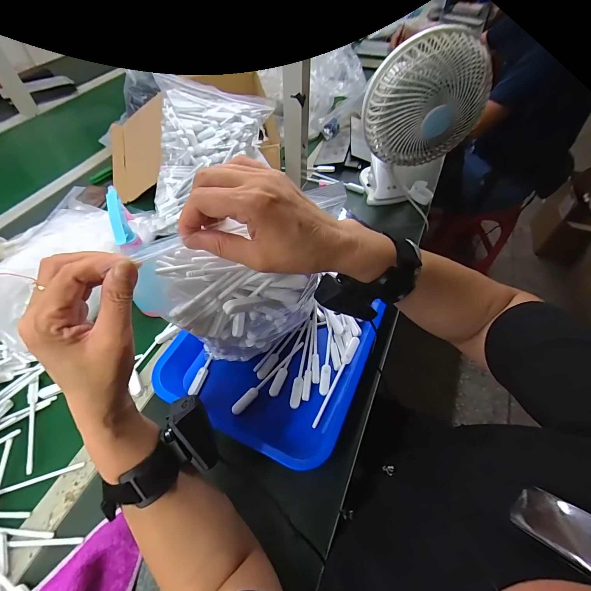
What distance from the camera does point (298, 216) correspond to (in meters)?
0.228

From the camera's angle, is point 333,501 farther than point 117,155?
No

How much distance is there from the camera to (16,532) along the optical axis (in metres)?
0.355

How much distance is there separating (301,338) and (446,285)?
10.02 inches

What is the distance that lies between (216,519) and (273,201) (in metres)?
0.294

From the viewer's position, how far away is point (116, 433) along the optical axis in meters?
0.244

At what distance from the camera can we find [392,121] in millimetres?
518

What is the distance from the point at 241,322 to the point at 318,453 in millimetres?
194

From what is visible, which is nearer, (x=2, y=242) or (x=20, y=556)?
(x=20, y=556)

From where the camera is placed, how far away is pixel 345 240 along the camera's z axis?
0.810 feet

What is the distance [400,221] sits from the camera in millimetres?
683

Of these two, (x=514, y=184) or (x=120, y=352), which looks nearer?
(x=120, y=352)

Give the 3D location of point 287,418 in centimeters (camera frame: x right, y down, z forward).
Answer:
(-1.1, 17.3, 43.4)

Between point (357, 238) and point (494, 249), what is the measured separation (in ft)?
4.570

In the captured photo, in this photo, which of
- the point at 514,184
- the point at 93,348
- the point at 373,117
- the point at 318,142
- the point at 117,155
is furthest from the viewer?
the point at 514,184

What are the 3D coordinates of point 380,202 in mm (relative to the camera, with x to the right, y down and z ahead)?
(191, -209, 695)

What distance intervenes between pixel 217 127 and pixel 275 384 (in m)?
0.463

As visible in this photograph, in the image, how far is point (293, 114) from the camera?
608mm

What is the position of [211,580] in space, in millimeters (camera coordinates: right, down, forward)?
(-74, 252, 272)

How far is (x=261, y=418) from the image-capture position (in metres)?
0.432

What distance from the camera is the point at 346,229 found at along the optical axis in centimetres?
25.8

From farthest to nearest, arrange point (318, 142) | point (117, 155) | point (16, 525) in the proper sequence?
point (318, 142), point (117, 155), point (16, 525)

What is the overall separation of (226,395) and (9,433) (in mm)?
279
